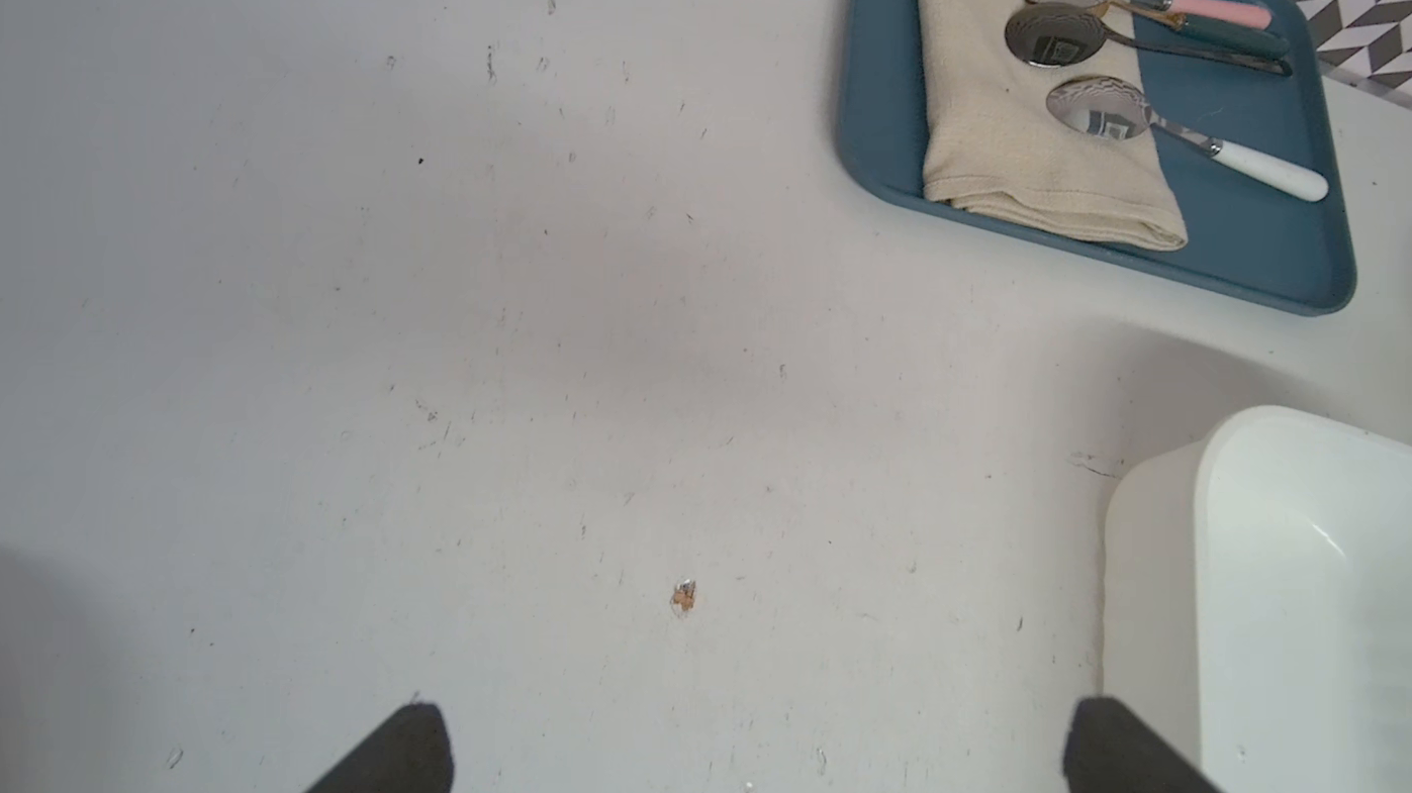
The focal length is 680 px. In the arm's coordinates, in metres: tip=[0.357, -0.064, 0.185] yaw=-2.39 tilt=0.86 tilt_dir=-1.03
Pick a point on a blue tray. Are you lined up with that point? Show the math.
Blue tray: at (1271, 250)
Where the gripper would land if lowered vertically: (587, 629)
Offset right in the image ≈ 0.379 m
Offset up in the image ≈ 0.183 m
Image right, in the arm's axes = (cos(yaw), sin(yaw)) = (cos(-2.39), sin(-2.39)) = (-0.731, -0.683)
Image up, in the arm's axes = (-sin(yaw), cos(yaw)) = (0.683, -0.731)
Move = offset right · image right + offset up · image up = 0.379 · (-0.731, -0.683) + 0.183 · (0.683, -0.731) = (-0.152, -0.393) m
Goal = tip + move = (0.357, -0.064) + (-0.152, -0.393) = (0.205, -0.457) m
Length of the move = √((-0.152)² + (-0.393)²) = 0.421 m
Lined up (within 0.02 m)? 0.421 ≥ 0.02, so no
